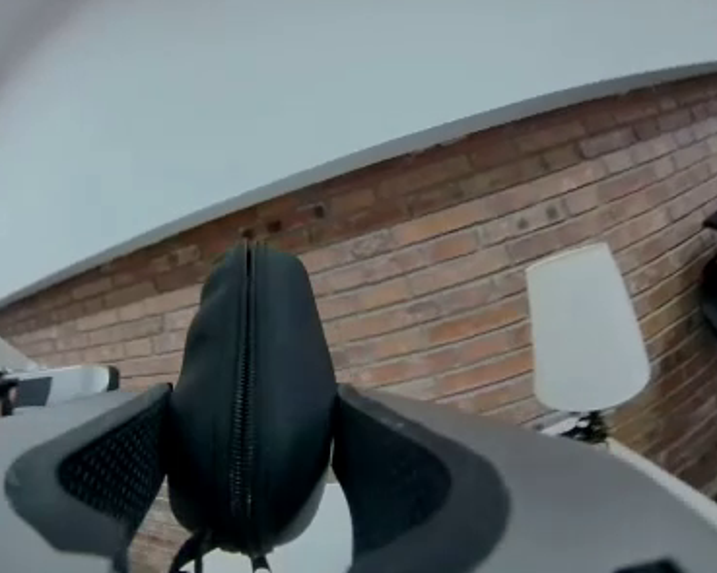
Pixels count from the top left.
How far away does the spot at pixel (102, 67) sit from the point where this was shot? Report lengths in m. 0.557 m.
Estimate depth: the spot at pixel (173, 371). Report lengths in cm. 70.5 cm.
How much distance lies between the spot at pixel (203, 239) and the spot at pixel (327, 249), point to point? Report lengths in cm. 34.0 cm.
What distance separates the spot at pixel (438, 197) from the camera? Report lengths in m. 0.687 m.
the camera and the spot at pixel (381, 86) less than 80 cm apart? Yes.
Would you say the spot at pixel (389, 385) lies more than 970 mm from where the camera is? No.
